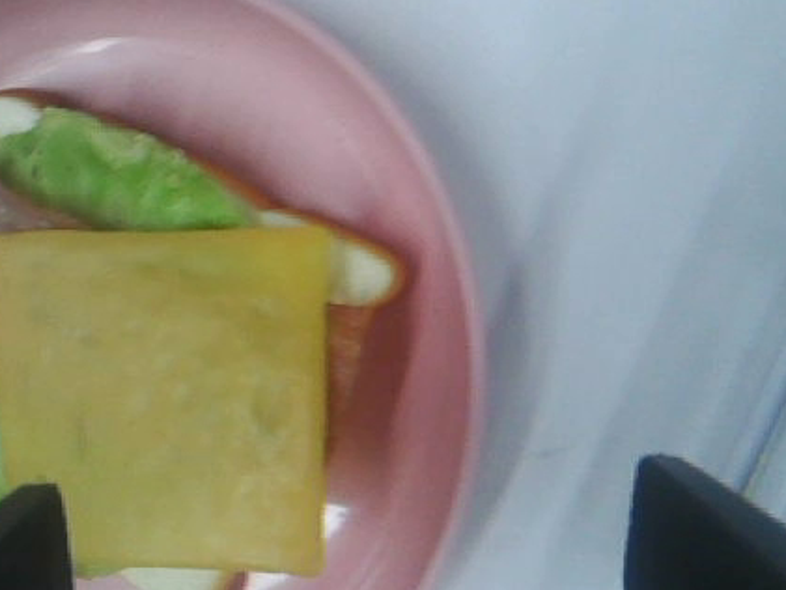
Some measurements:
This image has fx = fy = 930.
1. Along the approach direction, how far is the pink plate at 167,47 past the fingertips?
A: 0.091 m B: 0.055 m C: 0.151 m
C: 0.151 m
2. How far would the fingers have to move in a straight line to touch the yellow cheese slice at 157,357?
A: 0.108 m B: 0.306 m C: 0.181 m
A: 0.108 m
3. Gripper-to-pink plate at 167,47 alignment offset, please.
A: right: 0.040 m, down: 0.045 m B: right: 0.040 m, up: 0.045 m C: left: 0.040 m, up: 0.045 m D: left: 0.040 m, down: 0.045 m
C: left: 0.040 m, up: 0.045 m
